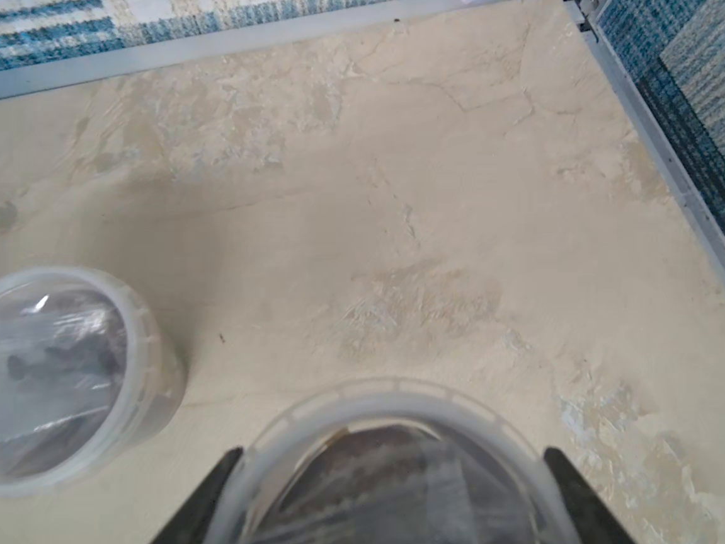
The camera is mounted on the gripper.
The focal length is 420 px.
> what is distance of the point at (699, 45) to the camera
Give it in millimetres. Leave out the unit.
272
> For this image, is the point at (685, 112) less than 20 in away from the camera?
Yes.
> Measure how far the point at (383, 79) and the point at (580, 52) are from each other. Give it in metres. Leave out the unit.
0.143
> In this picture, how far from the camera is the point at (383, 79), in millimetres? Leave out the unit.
264
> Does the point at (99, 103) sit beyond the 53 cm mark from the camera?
No.
